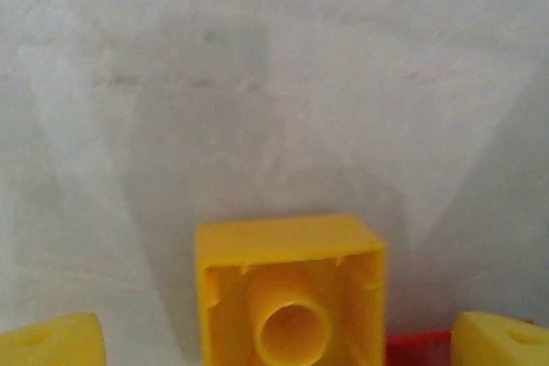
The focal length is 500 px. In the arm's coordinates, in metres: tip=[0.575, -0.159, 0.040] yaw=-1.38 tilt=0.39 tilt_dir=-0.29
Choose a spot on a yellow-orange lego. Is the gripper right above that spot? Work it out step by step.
Yellow-orange lego: pixel (293, 287)
Going straight down, the gripper lands at: (277, 339)
Error right in the image ~ 0.002 m
Error up in the image ~ 0.012 m
Image right, in the arm's axes = (cos(yaw), sin(yaw)) = (cos(-1.38), sin(-1.38)) = (0.190, -0.982)
Image up, in the arm's axes = (-sin(yaw), cos(yaw)) = (0.982, 0.190)
Move = error right * image right + error up * image up = 0.002 * (0.190, -0.982) + 0.012 * (0.982, 0.190) = (0.012, 0.000) m
Target = tip + move = (0.575, -0.159) + (0.012, 0.000) = (0.587, -0.159) m
Distance to move = sqrt(0.012**2 + 0.000**2) = 0.012 m
Lined up (within 0.02 m)? 0.012 < 0.02, so yes
